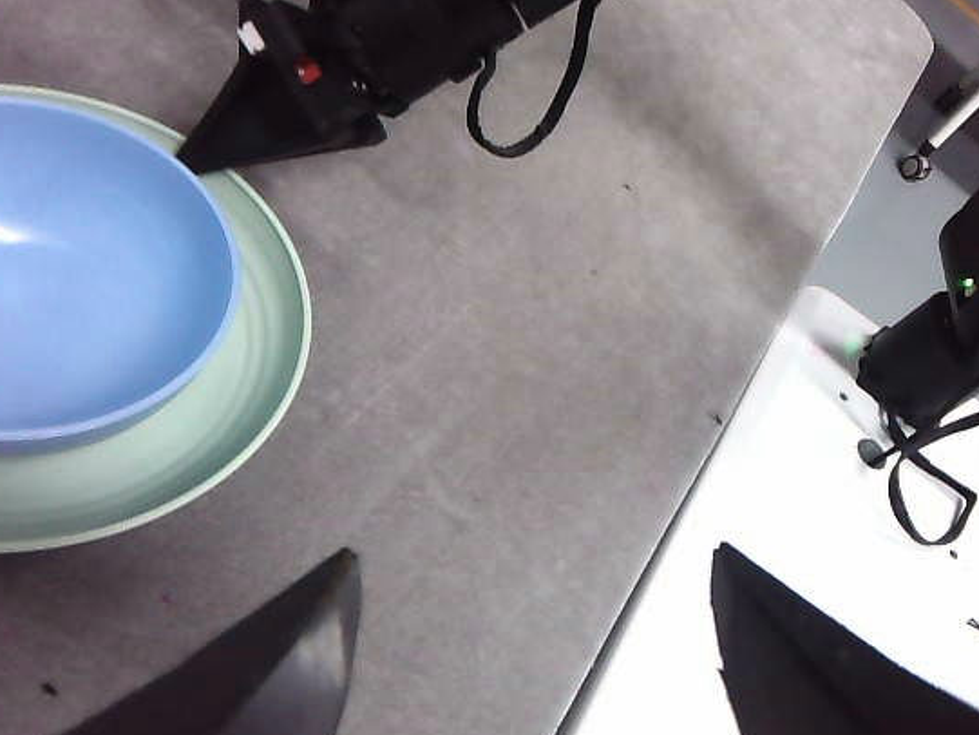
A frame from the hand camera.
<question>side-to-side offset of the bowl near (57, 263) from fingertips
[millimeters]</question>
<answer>187 mm left.</answer>
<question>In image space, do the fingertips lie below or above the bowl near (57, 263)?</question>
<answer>Below.</answer>
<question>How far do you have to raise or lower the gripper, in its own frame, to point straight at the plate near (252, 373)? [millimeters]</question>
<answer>46 mm down.</answer>
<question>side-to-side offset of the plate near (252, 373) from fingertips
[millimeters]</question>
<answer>117 mm left.</answer>
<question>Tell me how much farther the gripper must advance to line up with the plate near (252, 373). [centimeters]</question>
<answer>20.7 cm.</answer>
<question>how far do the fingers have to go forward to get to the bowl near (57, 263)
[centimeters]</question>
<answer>21.0 cm.</answer>
